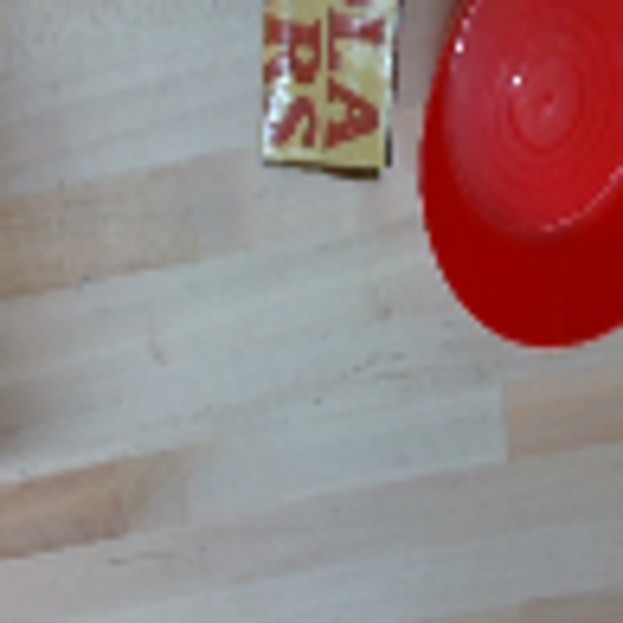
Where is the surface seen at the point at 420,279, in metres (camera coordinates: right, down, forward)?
(0.049, -0.011, 0.354)

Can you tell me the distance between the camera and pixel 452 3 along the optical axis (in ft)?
1.047

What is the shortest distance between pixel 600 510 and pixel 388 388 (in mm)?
119

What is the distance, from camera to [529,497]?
39.1 centimetres

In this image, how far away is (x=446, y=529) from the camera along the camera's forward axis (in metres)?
0.400

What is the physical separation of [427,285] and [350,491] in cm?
9.1

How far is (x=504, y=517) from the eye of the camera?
1.297 ft

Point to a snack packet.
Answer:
(330, 35)

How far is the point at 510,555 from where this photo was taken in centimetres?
40.4

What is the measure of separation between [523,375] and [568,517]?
68 mm

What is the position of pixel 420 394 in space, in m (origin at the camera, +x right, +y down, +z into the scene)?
(0.052, 0.030, 0.373)

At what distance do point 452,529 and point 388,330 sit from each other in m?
0.092

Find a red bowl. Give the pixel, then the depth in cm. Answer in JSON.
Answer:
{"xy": [581, 125], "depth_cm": 33.4}

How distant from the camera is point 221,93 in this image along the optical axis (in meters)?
0.329

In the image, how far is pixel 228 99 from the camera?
1.084ft

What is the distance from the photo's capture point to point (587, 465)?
0.383 meters
